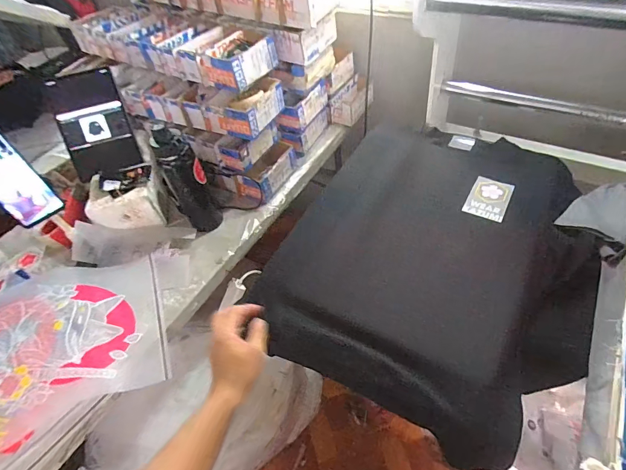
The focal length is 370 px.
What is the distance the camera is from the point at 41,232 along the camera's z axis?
1.004 meters

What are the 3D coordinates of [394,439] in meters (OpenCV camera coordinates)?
(0.283, 0.705, 1.256)

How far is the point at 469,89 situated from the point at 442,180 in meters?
0.314

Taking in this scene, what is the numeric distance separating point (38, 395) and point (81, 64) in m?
0.958

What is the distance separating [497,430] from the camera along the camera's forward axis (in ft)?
1.636

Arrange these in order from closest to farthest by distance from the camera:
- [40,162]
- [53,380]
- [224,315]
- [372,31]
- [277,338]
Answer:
[224,315] < [277,338] < [53,380] < [372,31] < [40,162]

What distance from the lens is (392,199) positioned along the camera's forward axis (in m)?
0.755

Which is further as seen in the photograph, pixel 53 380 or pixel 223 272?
pixel 223 272

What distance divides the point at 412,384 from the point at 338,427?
2.940ft

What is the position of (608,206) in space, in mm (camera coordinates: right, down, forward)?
(582, -55, 693)

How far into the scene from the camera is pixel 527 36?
1003 millimetres

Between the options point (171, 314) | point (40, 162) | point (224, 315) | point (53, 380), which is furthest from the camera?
point (40, 162)

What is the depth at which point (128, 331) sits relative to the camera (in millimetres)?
766

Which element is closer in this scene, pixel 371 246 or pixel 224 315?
pixel 224 315

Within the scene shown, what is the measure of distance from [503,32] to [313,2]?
0.569 meters

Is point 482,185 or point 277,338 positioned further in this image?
point 482,185

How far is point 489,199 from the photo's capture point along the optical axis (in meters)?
0.700

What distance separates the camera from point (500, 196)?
0.700 meters

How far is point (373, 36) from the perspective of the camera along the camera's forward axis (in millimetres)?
1052

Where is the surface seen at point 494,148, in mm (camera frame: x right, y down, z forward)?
(409, -195, 808)

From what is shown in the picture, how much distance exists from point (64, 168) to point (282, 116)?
67.1cm

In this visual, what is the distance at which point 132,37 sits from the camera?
0.966 meters

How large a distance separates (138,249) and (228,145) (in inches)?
12.99
